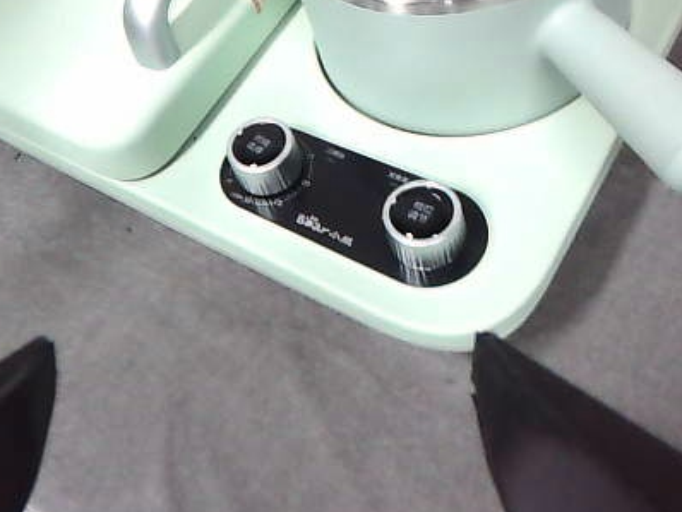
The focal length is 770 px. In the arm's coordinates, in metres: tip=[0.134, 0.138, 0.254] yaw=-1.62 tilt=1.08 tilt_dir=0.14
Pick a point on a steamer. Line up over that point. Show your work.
Steamer: pixel (436, 50)
Spot straight below the gripper: below the image
Error right in the image ~ 0.034 m
Error up in the image ~ 0.182 m
Image right, in the arm's axes = (cos(yaw), sin(yaw)) = (cos(-1.62), sin(-1.62)) = (-0.049, -0.999)
Image up, in the arm's axes = (-sin(yaw), cos(yaw)) = (0.999, -0.049)
Move = error right * image right + error up * image up = 0.034 * (-0.049, -0.999) + 0.182 * (0.999, -0.049) = (0.180, -0.043) m
Target = tip + move = (0.134, 0.138) + (0.180, -0.043) = (0.314, 0.095) m
Distance to move = sqrt(0.180**2 + (-0.043)**2) = 0.185 m
Already lined up (within 0.02 m)? 0.185 >= 0.02, so no
